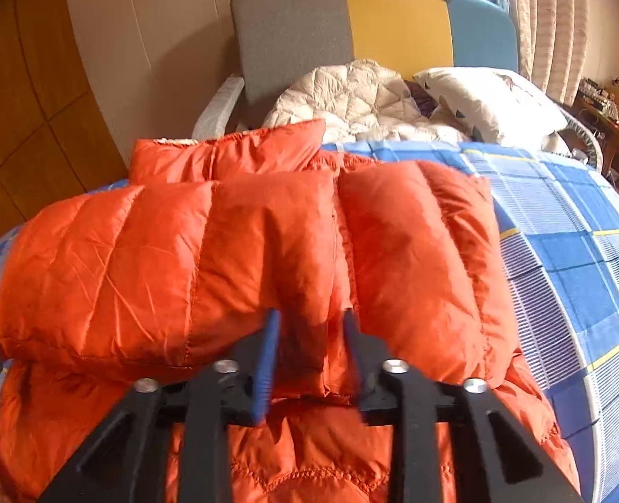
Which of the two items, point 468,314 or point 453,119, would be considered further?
point 453,119

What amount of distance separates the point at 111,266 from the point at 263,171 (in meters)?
0.16

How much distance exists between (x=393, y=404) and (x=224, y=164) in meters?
0.24

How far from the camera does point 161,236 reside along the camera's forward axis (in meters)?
0.14

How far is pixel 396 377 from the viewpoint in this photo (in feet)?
0.23

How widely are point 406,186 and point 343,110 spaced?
0.57 meters

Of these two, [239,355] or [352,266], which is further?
[352,266]

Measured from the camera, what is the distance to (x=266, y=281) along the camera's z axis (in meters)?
0.13

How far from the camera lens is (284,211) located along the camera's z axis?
0.14 metres

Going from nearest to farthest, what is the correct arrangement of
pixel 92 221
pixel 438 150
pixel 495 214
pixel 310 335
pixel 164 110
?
pixel 310 335, pixel 92 221, pixel 495 214, pixel 438 150, pixel 164 110

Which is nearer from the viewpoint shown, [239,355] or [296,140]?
[239,355]

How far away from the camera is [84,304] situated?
11.5cm

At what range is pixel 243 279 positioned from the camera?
5.08 inches

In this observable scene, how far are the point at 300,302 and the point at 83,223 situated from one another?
6.65 inches

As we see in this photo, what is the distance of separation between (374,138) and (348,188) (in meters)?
0.40

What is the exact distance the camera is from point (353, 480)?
91 mm

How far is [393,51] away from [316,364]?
0.96m

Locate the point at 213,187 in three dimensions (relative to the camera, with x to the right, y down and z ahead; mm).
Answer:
(-62, -41, 162)

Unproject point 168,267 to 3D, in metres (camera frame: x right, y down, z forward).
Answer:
(-0.077, 0.009, 0.132)

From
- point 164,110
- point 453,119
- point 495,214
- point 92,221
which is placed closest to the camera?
point 92,221

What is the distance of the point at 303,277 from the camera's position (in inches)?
4.82

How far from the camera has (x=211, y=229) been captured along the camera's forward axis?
0.14 meters

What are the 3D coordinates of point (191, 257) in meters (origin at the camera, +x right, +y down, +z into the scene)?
(-0.064, 0.003, 0.137)
